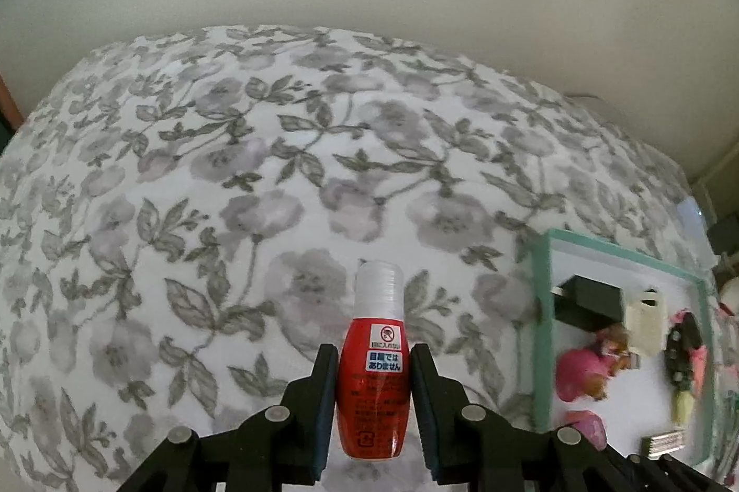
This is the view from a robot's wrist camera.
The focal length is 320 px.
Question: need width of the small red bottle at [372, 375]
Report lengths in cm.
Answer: 2.4 centimetres

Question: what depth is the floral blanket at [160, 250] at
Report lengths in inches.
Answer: 9.0 inches

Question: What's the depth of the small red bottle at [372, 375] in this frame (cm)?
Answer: 10.6 centimetres

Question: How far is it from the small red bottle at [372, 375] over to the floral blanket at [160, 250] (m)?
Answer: 0.220 metres

